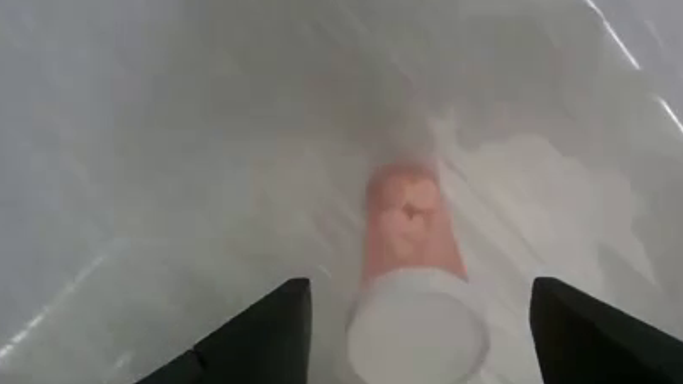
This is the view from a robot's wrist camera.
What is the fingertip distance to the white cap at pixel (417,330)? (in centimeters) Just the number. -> 0.7
